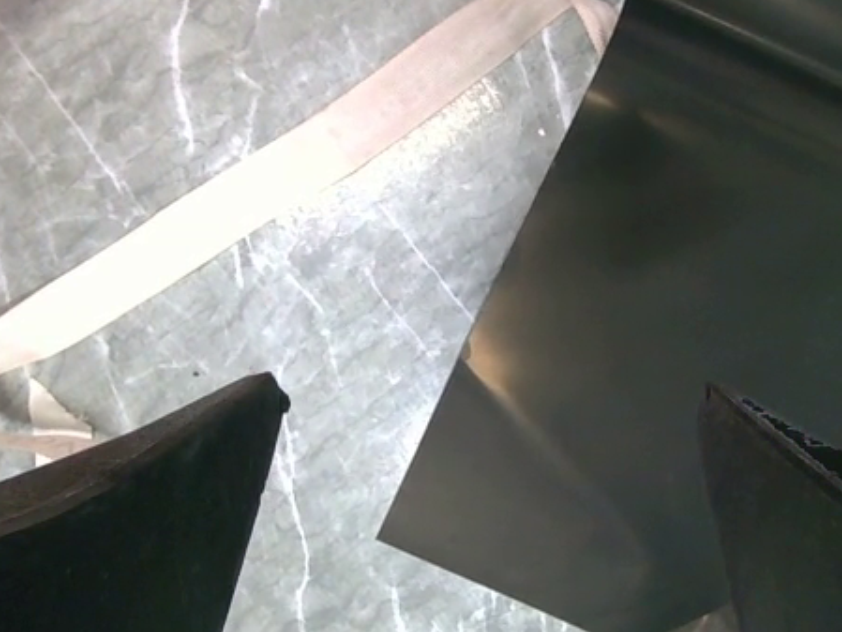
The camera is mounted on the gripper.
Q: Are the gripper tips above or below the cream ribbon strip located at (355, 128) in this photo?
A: Below
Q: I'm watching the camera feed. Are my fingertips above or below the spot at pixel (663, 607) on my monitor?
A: Above
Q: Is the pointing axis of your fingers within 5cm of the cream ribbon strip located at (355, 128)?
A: No
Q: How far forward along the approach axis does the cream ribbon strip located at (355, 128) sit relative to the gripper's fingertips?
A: 0.152m
